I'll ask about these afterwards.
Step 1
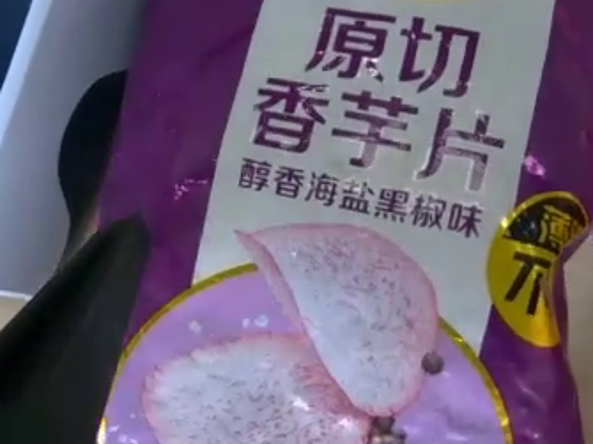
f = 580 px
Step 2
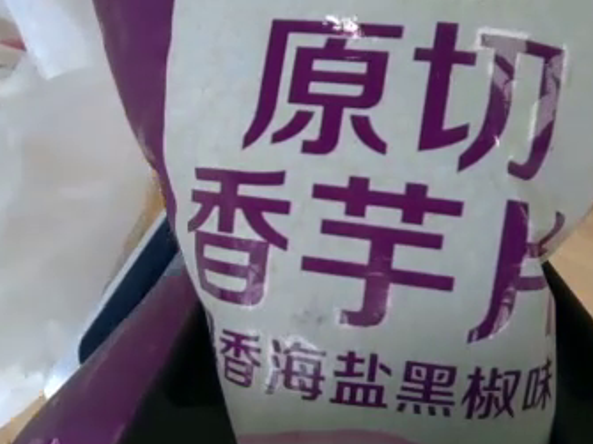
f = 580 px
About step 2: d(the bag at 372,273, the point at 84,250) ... 17.7 cm
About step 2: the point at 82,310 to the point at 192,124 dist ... 17.3 cm
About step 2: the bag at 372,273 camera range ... 6.4 cm
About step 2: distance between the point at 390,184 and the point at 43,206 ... 16.9 cm
